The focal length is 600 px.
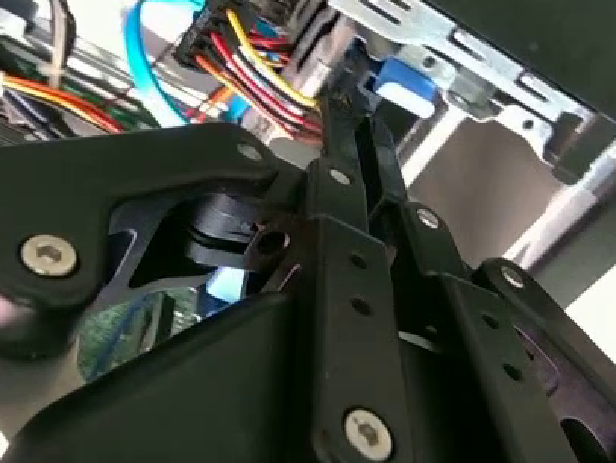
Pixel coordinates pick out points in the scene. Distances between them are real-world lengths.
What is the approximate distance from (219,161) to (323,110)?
6.2 centimetres

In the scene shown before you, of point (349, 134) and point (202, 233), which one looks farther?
point (349, 134)

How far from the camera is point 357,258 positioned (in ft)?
0.312

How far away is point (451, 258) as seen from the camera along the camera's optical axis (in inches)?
4.57

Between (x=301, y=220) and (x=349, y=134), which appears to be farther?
(x=349, y=134)

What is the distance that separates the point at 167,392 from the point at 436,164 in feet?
0.830

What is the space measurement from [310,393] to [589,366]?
55 millimetres

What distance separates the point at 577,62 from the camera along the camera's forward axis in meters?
0.143

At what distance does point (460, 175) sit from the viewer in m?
0.274

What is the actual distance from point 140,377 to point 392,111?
0.125 m

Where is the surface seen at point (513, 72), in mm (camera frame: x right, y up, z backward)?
(52, 40, -148)

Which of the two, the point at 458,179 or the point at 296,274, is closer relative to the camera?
the point at 296,274

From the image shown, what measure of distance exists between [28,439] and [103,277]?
22mm

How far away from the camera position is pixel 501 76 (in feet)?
0.492

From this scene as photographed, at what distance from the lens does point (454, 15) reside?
5.33 inches

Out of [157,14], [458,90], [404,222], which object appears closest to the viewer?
[404,222]

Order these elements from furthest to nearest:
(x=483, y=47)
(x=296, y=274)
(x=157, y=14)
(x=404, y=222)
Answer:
(x=157, y=14)
(x=483, y=47)
(x=404, y=222)
(x=296, y=274)

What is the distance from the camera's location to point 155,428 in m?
0.063

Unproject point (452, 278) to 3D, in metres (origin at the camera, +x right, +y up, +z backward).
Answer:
(0.024, -0.008, -0.102)

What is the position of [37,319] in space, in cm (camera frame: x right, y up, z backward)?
(-3.0, -1.0, -6.8)

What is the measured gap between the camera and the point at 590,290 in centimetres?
18.7

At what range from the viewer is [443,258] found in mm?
115
